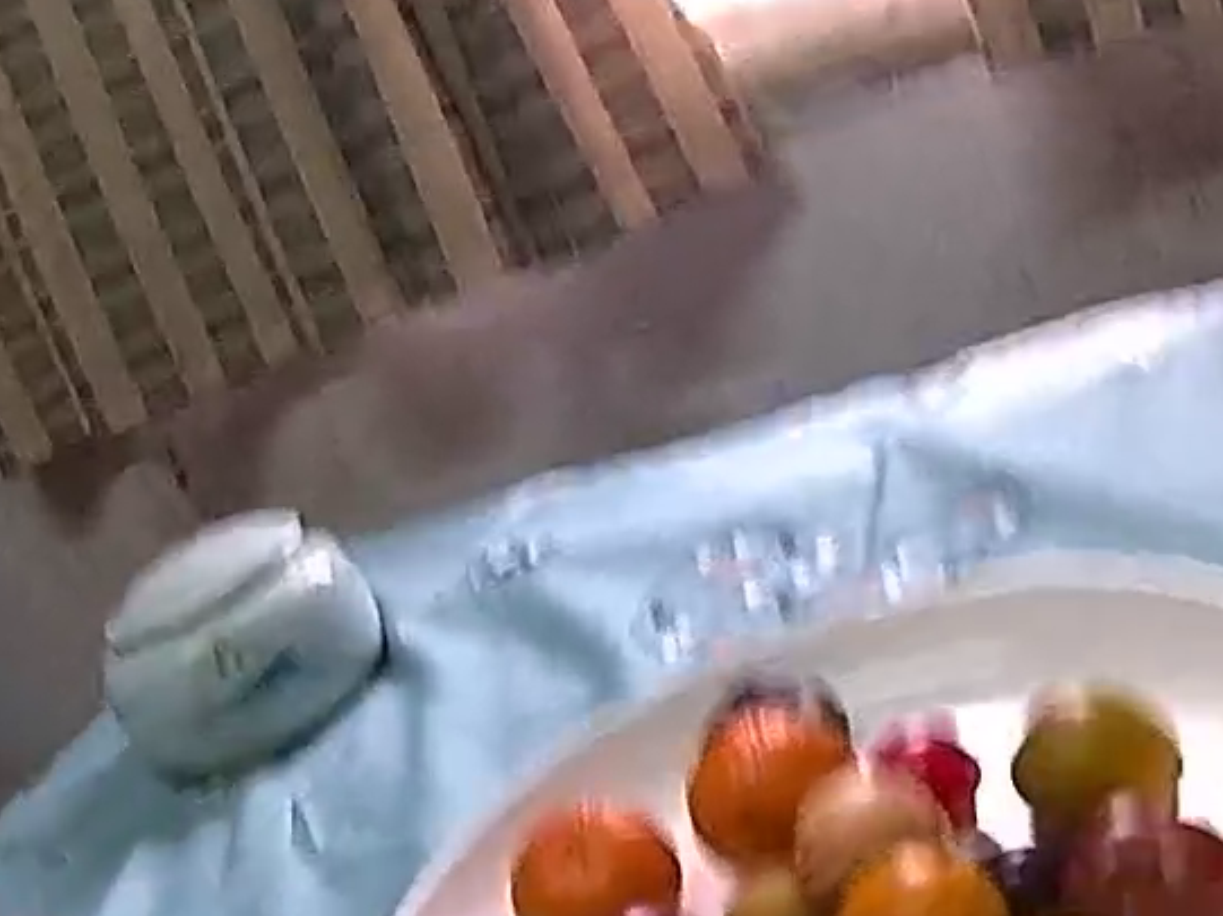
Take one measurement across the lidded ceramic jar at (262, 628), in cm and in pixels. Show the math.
Physical span ≈ 13.5 cm
Opposite edges: (117, 722), (357, 569)
Span in pixels = √((357 - 117)² + (722 - 569)²) = 285 px
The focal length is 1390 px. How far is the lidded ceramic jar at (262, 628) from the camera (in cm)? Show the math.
Distance from the camera = focal length · physical span / span in pixels = 1390 · 13.5 / 285 = 65.8 cm
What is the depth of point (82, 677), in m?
1.607
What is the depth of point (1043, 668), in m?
0.390
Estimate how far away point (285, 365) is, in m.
1.327
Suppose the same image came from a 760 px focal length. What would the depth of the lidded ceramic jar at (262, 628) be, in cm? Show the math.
Distance from the camera = focal length · physical span / span in pixels = 760 · 13.5 / 285 = 36.0 cm
